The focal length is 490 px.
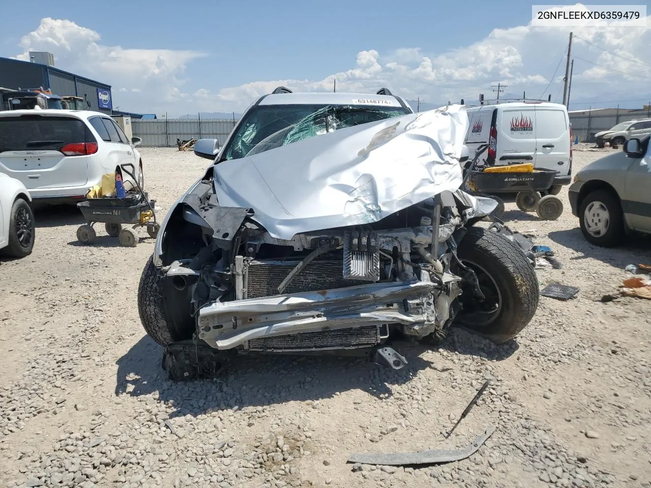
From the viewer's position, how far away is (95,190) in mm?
7289

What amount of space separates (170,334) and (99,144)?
19.7 ft

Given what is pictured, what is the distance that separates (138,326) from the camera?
169 inches

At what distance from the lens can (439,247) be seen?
10.8ft

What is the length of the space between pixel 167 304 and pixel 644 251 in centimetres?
603

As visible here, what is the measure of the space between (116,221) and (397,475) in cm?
566

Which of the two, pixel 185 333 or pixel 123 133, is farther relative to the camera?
pixel 123 133

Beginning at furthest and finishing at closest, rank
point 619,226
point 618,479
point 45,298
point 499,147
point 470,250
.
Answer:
point 499,147 > point 619,226 > point 45,298 > point 470,250 > point 618,479

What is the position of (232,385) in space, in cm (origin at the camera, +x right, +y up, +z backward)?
(-62, -95, -330)

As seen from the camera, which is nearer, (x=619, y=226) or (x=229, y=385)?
(x=229, y=385)

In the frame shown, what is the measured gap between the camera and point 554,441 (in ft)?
8.89

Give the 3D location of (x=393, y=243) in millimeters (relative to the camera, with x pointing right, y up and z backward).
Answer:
(429, 5, -3080)

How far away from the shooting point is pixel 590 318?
4328 millimetres

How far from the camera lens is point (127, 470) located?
100 inches

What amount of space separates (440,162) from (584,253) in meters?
4.12

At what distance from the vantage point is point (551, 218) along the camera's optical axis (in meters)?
8.56

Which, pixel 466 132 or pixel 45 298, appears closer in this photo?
pixel 466 132

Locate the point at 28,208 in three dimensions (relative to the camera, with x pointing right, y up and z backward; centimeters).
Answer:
(-409, 49, -675)

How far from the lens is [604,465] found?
2.53 meters

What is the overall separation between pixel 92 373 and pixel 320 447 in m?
1.83

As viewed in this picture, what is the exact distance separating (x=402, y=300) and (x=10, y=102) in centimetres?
1805

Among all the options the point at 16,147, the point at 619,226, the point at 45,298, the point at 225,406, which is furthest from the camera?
the point at 16,147

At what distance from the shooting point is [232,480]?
2.47m
